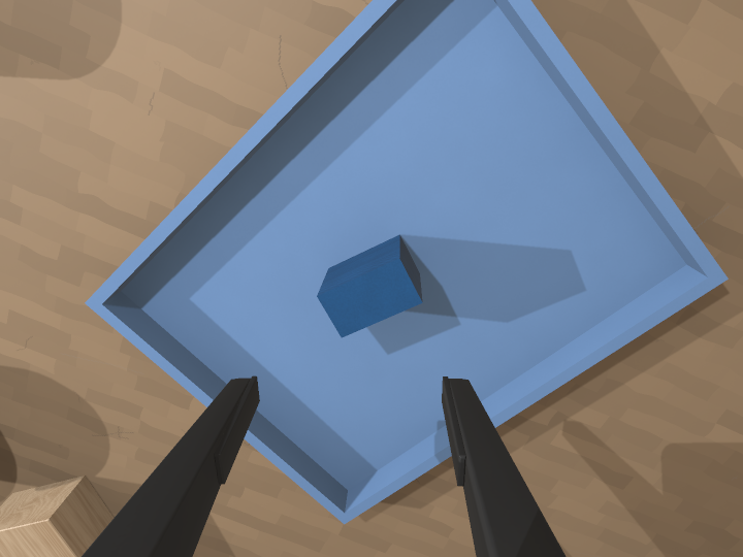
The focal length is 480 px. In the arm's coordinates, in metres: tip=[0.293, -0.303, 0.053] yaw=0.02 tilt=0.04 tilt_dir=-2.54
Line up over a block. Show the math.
Block: at (370, 287)
Where the gripper would land: (367, 287)
Error right in the image ≈ 0.001 m
Error up in the image ≈ 0.000 m
Image right, in the arm's axes = (cos(yaw), sin(yaw)) = (cos(0.02), sin(0.02)) = (1.000, 0.020)
Image up, in the arm's axes = (-sin(yaw), cos(yaw)) = (-0.020, 1.000)
Move = error right × image right + error up × image up = 0.001 × (1.000, 0.020) + 0.000 × (-0.020, 1.000) = (0.001, 0.000) m
Target = tip + move = (0.293, -0.303) + (0.001, 0.000) = (0.294, -0.303) m
Length of the move = √(0.001² + 0.000²) = 0.001 m
Already lined up (within 0.02 m)? 0.001 < 0.02, so yes
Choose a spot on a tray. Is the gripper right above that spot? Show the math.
Tray: at (472, 209)
Where the gripper would land: (367, 287)
Error right in the image ≈ 0.045 m
Error up in the image ≈ 0.023 m
Image right, in the arm's axes = (cos(yaw), sin(yaw)) = (cos(0.02), sin(0.02)) = (1.000, 0.020)
Image up, in the arm's axes = (-sin(yaw), cos(yaw)) = (-0.020, 1.000)
Move = error right × image right + error up × image up = 0.045 × (1.000, 0.020) + 0.023 × (-0.020, 1.000) = (0.045, 0.024) m
Target = tip + move = (0.293, -0.303) + (0.045, 0.024) = (0.338, -0.279) m
Length of the move = √(0.045² + 0.024²) = 0.051 m
Lined up (within 0.02 m)? 0.051 ≥ 0.02, so no
